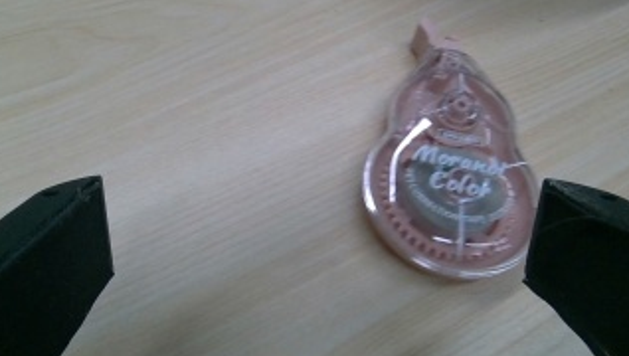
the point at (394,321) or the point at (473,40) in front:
the point at (394,321)
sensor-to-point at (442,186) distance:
121 mm
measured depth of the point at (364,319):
118 mm
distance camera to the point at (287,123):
149 mm
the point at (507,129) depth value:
137 mm
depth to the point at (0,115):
137 mm
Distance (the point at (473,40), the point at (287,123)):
89 mm
